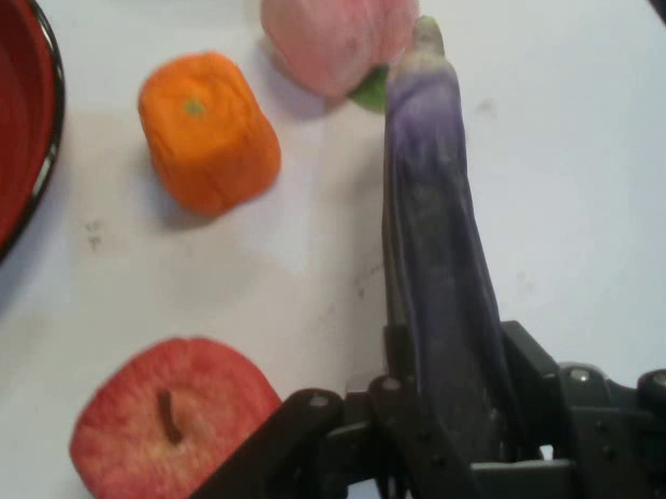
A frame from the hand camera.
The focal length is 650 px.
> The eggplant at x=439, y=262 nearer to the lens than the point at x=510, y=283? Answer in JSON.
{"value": true}
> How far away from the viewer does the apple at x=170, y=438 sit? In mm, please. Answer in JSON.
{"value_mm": 203}
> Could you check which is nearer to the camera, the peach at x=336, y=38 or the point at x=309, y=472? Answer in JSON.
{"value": "point at x=309, y=472"}
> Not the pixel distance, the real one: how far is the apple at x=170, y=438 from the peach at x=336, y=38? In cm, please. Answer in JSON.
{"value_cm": 18.3}
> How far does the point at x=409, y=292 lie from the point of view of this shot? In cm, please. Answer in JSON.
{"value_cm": 17.6}
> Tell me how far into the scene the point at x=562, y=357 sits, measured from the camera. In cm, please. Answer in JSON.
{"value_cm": 27.9}
